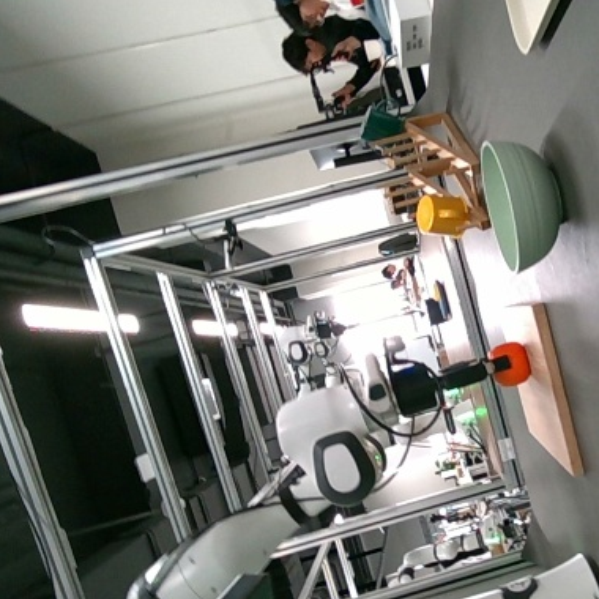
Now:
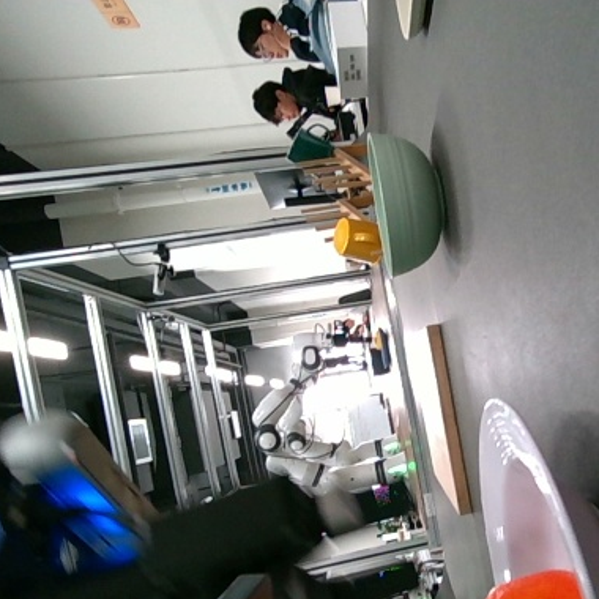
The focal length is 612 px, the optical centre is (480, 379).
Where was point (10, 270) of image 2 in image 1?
[95, 258]
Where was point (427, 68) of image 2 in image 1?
[544, 78]
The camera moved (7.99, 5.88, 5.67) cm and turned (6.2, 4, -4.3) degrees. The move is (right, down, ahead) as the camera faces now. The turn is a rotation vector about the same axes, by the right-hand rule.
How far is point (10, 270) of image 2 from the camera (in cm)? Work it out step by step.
Match in image 1: (95, 258)
Lens distortion: too large to triangulate
Depth ≈ 192.0 cm
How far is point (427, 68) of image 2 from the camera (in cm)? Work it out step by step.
Match in image 1: (544, 78)
Lens distortion: small
Without the rotation = (544, 78) rotated by (-6.2, -4, 4.3) degrees = (518, 162)
Disparity in y = 162 − 68 = 94 px
Pixels from centre = 162 − 379 = -217 px
Depth = (focal length × move down − pixels from centre × move ahead) / disparity = (612 × 5.88 − (-217) × 5.67) / 94 = (3598.56 − (-1230.39)) / 94 = 4828.95 / 94 = 51.4 cm
